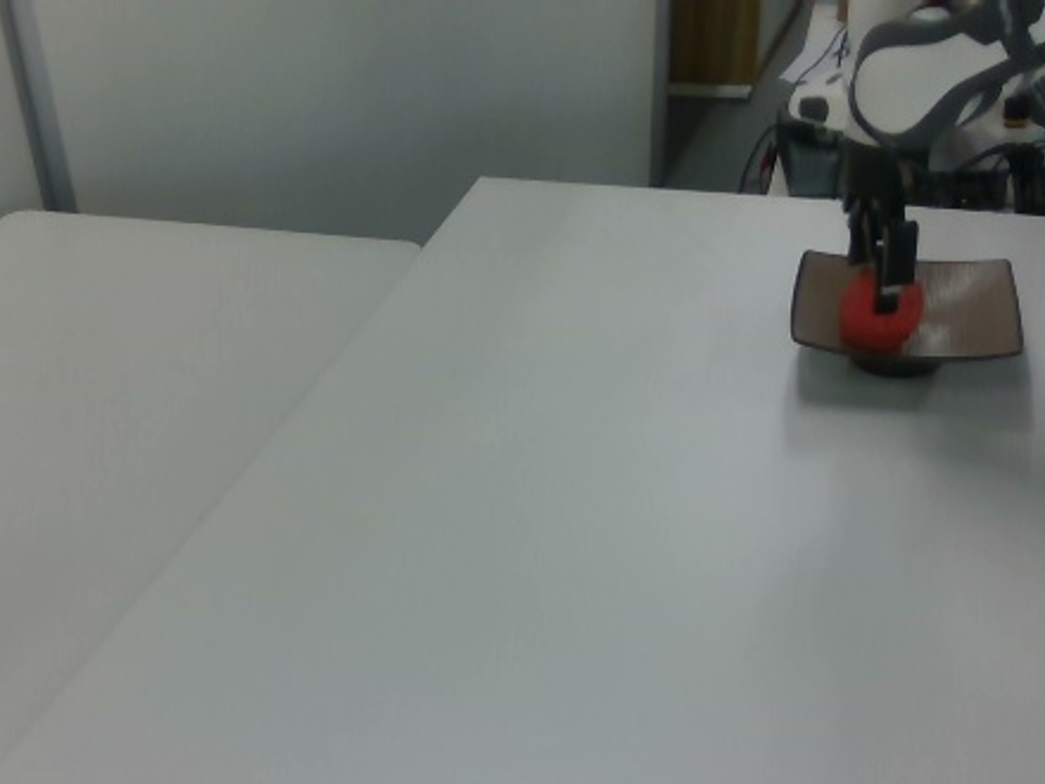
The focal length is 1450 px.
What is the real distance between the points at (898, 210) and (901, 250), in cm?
3.8
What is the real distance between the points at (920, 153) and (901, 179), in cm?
2.7
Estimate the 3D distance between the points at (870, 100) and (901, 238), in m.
0.196
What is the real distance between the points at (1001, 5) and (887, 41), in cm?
9.9
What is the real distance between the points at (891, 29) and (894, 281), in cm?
27.0
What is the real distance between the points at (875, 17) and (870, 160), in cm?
13.2
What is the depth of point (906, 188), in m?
1.319
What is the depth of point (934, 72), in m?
1.106
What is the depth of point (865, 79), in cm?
115.0
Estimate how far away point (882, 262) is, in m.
1.358
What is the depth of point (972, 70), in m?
1.086
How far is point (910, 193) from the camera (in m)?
1.324
